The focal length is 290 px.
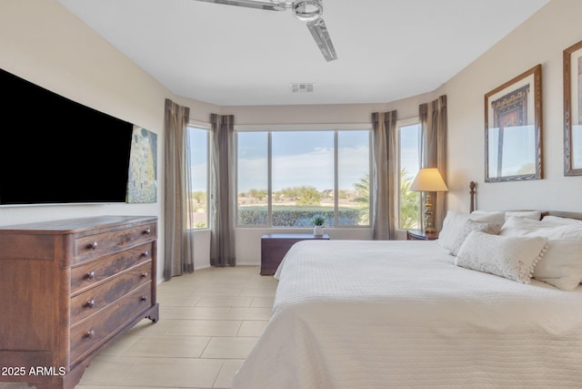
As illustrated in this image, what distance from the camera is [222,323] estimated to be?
8.66 feet

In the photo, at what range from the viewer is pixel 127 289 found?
7.38ft

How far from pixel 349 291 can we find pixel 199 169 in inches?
153

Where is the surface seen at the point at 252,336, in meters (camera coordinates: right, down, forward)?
(-0.32, 1.19, 2.40)

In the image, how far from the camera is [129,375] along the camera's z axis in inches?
74.4

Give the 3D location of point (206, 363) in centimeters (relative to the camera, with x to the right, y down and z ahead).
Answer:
(-59, 119, 202)

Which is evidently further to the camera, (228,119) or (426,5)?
(228,119)

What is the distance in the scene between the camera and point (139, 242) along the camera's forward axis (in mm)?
2371

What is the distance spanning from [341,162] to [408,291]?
12.0 feet

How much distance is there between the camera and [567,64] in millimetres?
2113

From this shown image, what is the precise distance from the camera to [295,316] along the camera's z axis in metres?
1.28

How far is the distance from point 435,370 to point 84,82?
129 inches

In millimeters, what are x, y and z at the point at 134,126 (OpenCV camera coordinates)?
(-1749, -760, 3205)

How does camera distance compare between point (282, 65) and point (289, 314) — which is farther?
point (282, 65)

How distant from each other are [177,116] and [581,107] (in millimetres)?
4414

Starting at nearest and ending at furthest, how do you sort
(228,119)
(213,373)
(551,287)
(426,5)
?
(551,287) → (213,373) → (426,5) → (228,119)

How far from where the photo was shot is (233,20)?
8.27 ft

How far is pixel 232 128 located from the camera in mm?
4828

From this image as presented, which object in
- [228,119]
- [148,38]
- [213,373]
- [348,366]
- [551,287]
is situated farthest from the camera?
[228,119]

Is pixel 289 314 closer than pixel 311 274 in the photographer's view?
Yes

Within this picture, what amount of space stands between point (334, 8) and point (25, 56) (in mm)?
2288

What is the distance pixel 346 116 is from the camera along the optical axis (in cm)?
480

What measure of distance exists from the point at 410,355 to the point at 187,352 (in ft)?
5.53
